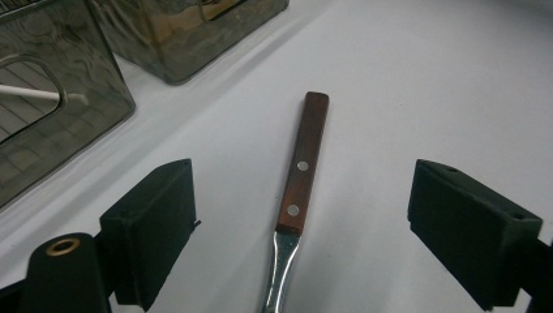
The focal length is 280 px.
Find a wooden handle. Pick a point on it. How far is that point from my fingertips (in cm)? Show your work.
Where the fingertips would meet: pixel (300, 175), depth: about 11.4 cm
Wooden handle: pixel (294, 205), depth: about 14.1 cm
Ahead = object depth - fingertip depth = 14.1 - 11.4 = 2.7 cm
Right of the fingertips: about -0.1 cm
Down from the fingertips: about 1.7 cm
Total distance = sqrt(ahead^2 + right^2 + down^2) = sqrt(2.7^2 + (-0.1)^2 + 1.7^2) = 3.2 cm
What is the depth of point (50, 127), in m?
0.140
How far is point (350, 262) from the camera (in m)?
0.135
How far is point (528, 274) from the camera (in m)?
0.063
